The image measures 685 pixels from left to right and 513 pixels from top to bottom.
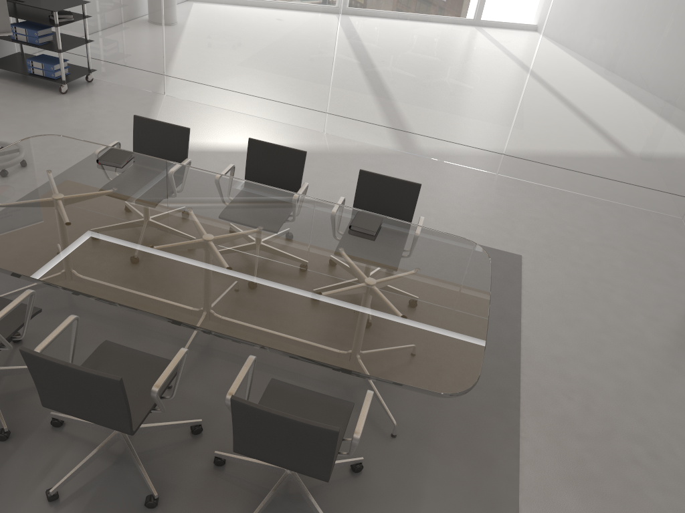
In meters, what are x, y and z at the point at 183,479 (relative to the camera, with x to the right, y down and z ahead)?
(-0.74, 1.04, 2.77)

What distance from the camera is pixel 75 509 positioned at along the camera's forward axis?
8.47 feet

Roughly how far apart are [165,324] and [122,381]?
143 centimetres

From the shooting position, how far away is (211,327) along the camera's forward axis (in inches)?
102

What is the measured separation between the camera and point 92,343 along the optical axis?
339 cm

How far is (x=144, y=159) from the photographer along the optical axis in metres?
3.78

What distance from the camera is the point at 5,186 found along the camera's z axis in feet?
10.8

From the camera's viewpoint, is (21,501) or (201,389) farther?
(201,389)

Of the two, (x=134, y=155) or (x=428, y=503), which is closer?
(x=428, y=503)

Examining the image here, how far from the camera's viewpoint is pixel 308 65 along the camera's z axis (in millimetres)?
6056

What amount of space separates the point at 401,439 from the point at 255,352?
0.99 metres

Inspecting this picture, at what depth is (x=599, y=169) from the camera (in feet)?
19.2

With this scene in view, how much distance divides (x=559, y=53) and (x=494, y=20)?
2.17 ft

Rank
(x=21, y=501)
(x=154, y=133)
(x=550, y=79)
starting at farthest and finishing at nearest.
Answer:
(x=550, y=79) > (x=154, y=133) > (x=21, y=501)

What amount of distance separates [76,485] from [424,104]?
15.2ft

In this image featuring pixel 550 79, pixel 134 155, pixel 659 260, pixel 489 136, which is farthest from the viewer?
pixel 489 136

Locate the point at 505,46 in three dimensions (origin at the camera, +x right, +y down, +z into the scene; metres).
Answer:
(1.51, -1.95, 5.49)

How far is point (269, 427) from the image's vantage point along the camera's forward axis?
2.23 metres

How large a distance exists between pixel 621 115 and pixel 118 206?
4.58 m

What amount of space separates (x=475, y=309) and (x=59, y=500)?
2.10m

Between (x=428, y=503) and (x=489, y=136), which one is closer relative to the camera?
(x=428, y=503)

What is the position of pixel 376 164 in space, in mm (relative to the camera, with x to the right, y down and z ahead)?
(344, -919, 5927)

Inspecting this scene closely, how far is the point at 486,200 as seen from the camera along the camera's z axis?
5610 mm
